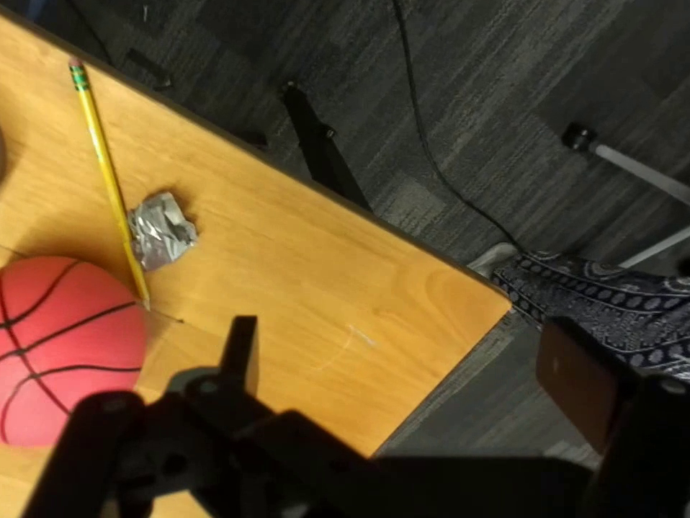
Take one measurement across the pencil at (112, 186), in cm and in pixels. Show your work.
Real span ≈ 17.7 cm
Opposite edges: (74, 59), (150, 309)
Span in the image = √((150 - 74)² + (309 - 59)²) = 261 px
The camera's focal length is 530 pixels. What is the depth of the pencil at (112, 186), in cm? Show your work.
Distance from the camera = focal length · real span / span in the image = 530 · 17.7 / 261 = 35.9 cm
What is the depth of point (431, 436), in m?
1.988
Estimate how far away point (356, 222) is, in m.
0.377
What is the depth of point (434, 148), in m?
1.452
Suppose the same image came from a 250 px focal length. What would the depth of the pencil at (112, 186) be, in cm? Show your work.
Distance from the camera = focal length · real span / span in the image = 250 · 17.7 / 261 = 17.0 cm
